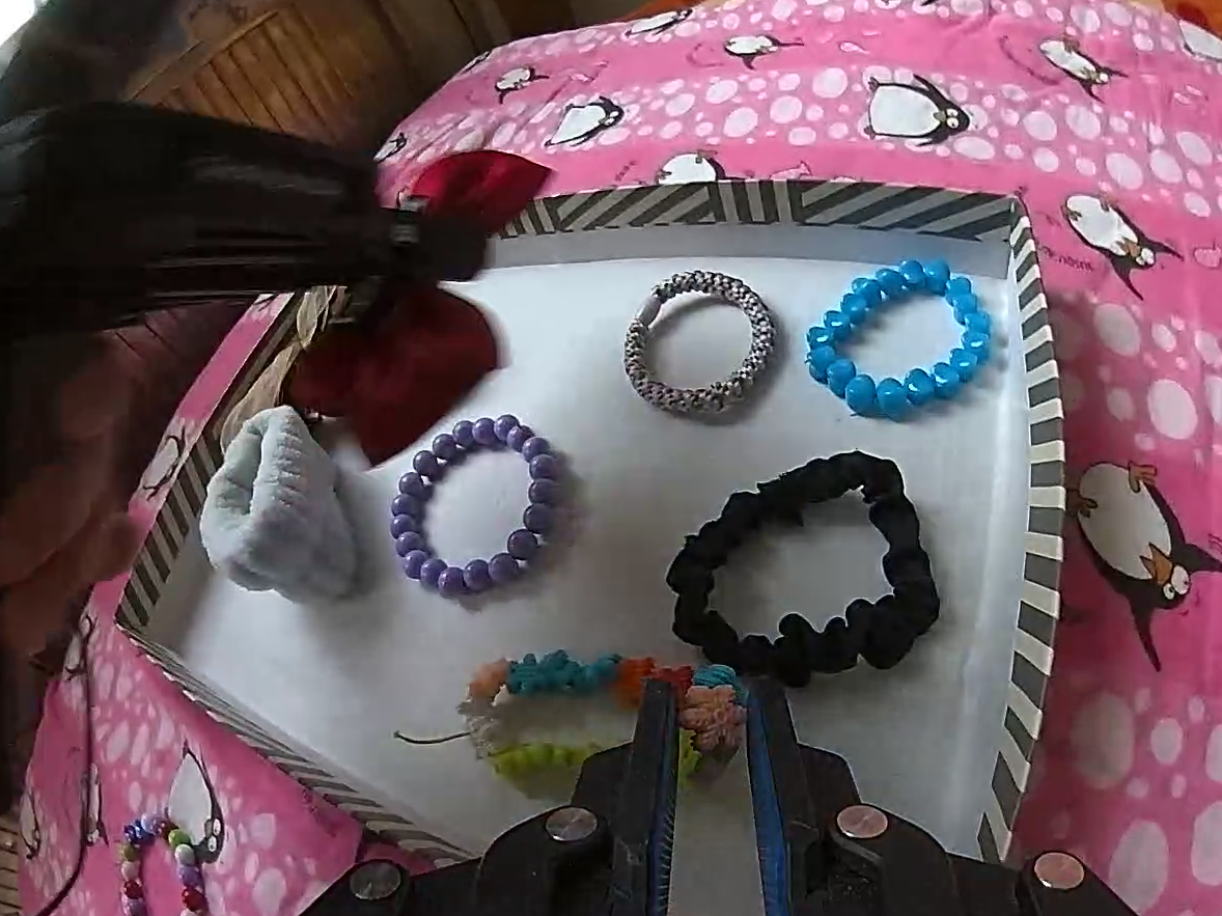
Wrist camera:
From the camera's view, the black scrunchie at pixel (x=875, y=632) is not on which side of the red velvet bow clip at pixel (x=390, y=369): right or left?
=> Left
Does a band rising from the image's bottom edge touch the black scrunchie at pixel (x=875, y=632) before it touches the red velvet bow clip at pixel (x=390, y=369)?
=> Yes
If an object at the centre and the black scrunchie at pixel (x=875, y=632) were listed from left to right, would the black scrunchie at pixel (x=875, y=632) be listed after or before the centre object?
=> After
